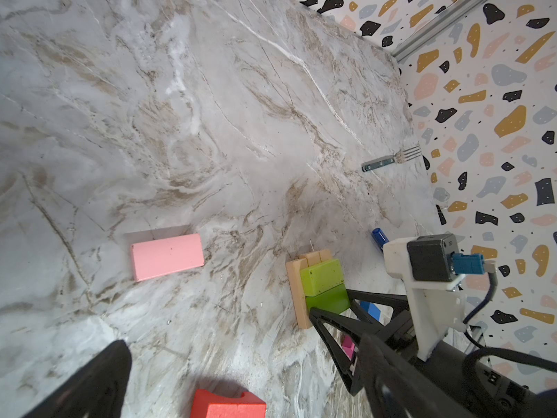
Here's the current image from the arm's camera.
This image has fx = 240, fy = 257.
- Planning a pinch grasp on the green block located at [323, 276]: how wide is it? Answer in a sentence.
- It's about 3.1 cm across.
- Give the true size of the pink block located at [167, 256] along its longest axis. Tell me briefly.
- Around 5.9 cm, longest side.
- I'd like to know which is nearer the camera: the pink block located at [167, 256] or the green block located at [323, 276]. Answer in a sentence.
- It looks like the pink block is nearer.
